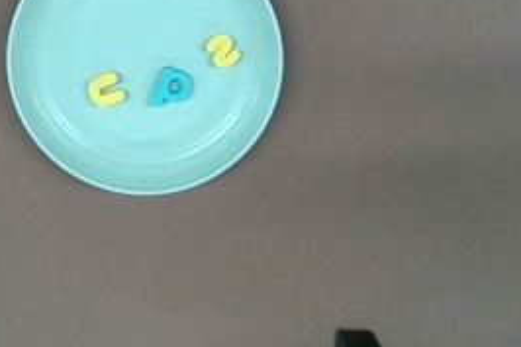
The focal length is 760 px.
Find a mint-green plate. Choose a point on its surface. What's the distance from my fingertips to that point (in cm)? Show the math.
Where the fingertips would meet: at (117, 345), depth ≈ 16.4 cm
Mint-green plate: at (130, 2), depth ≈ 55.5 cm
Ahead = object depth - fingertip depth = 55.5 - 16.4 = 39.1 cm
Right of the fingertips ≈ -1.6 cm
Down from the fingertips ≈ -10.8 cm
Distance = √(ahead² + right² + down²) = √(39.1² + (-1.6)² + (-10.8)²) = 40.6 cm
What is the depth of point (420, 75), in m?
0.574
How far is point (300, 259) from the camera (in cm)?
60.6
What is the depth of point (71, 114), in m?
0.571
